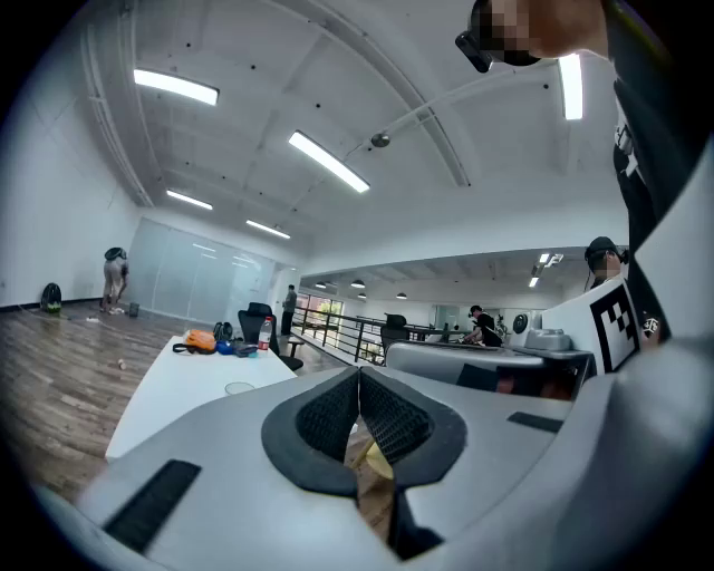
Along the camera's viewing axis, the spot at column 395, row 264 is 327cm out.
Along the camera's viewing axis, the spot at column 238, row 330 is 423cm out.
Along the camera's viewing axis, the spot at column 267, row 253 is 518cm out.
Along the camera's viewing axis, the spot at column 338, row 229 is 483cm out.
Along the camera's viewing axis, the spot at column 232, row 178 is 332cm out.
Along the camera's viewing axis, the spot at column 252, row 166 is 298cm out.
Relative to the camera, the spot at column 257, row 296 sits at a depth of 487cm.
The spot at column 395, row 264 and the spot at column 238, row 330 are 471cm apart.
